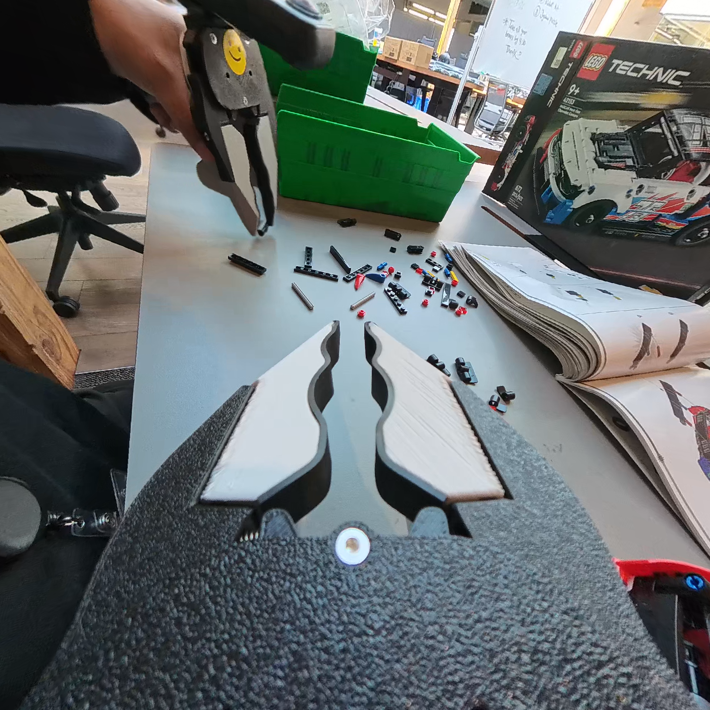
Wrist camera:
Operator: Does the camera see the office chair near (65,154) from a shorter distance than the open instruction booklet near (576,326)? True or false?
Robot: false
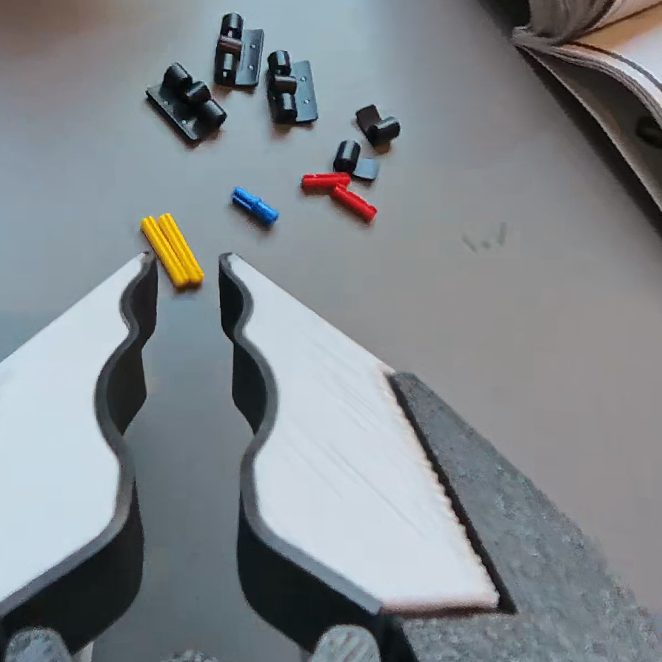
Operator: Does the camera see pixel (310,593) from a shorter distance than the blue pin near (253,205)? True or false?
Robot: true
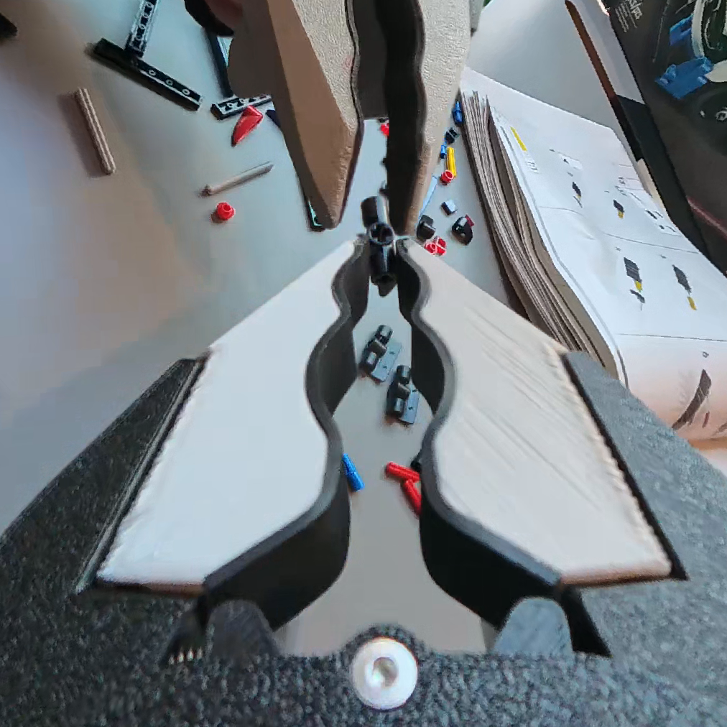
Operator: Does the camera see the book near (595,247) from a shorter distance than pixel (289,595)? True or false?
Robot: false
